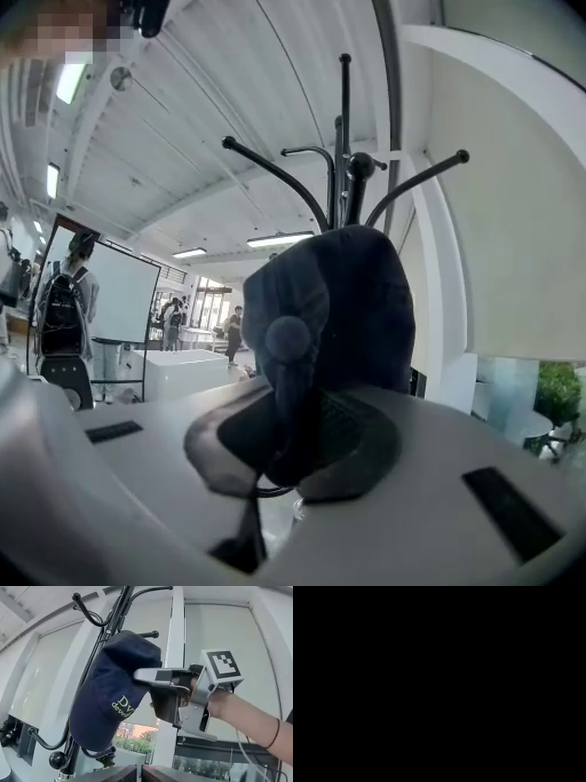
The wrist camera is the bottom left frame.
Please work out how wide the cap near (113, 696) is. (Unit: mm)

Approx. 111 millimetres

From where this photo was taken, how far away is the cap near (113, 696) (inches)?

Approx. 8.7 inches

